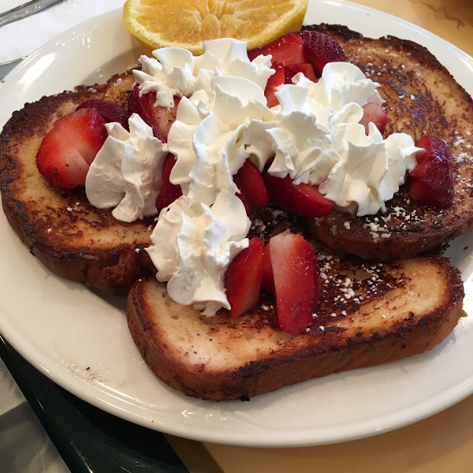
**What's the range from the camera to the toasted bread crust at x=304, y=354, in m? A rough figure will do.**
0.25 m.

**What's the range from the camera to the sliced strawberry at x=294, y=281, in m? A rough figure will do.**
0.26 m.

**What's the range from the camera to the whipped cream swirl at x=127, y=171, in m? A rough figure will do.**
0.28 m.

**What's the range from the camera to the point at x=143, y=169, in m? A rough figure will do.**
0.28 m.

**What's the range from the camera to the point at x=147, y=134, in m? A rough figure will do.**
0.28 m.

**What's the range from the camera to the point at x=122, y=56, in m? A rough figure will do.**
0.36 m.

